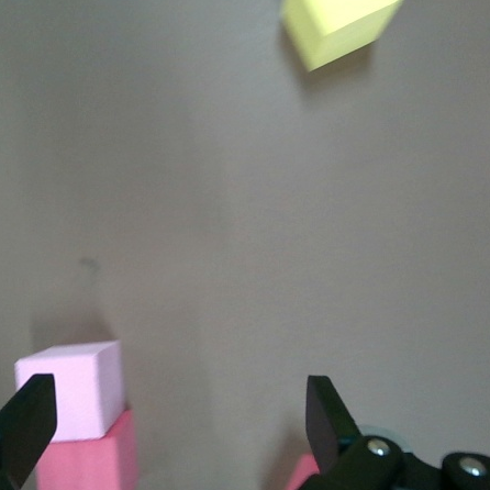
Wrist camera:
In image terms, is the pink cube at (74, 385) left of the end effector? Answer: yep
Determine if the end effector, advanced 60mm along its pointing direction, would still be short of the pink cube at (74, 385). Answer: yep
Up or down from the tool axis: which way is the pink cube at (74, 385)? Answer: down
